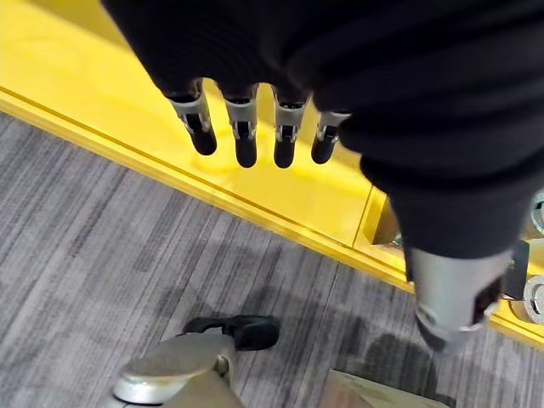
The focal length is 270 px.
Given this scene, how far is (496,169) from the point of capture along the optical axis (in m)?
0.05

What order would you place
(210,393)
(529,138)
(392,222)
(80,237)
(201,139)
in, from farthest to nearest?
(80,237), (392,222), (210,393), (201,139), (529,138)

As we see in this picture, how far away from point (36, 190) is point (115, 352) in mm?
347

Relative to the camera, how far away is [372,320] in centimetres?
58.7

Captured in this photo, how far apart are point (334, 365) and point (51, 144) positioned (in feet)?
2.41

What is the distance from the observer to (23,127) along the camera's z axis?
1.756 feet

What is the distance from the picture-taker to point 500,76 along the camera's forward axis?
4.0 cm

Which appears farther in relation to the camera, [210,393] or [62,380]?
[62,380]

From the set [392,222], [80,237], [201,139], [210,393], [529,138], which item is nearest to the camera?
[529,138]

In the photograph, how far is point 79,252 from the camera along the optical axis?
1.687ft

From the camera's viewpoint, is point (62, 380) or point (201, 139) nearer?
point (201, 139)

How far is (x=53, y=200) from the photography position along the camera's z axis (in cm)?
52.2

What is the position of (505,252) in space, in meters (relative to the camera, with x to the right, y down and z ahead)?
(0.055, 0.008, 0.064)

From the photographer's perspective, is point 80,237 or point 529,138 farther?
point 80,237

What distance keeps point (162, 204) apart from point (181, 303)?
0.680ft

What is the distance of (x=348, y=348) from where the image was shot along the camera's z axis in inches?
22.33

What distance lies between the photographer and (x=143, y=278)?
52.5cm

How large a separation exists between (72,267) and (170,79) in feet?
1.88

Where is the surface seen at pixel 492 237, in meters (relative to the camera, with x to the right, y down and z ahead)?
(0.048, 0.004, 0.060)

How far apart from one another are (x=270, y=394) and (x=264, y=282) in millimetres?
214

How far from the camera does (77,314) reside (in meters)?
0.49

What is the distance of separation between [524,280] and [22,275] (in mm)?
865

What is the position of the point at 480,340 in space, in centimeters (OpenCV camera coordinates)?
(47.3, 28.6, 62.4)
